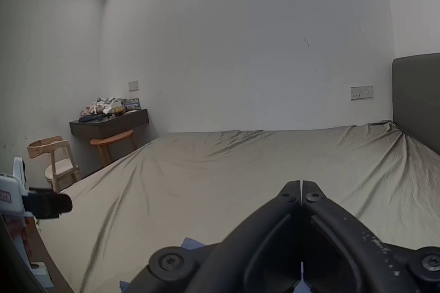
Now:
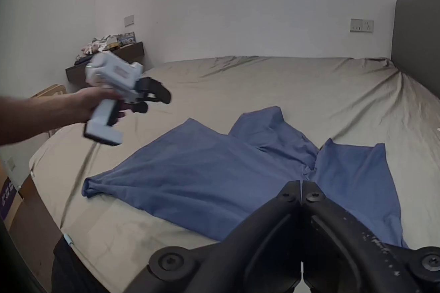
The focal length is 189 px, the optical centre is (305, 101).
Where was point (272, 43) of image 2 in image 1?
[276, 117]
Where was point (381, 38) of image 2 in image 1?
[382, 102]
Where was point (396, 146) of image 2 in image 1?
[408, 224]
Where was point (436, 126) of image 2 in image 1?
out of view
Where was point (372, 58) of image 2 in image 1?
[375, 123]
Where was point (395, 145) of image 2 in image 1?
[407, 223]
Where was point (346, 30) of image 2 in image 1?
[347, 98]
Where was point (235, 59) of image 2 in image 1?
[241, 134]
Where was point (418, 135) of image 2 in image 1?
[427, 207]
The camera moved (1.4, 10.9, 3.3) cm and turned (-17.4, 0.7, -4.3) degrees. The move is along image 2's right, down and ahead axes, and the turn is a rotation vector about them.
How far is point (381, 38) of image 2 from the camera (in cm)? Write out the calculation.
Same point in image 1: (382, 102)
Lens distortion: too large to triangulate
Depth by eye ≈ 131.2 cm
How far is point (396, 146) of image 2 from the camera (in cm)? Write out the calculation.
Same point in image 1: (408, 224)
Lens distortion: too large to triangulate
Depth by eye ≈ 47.6 cm
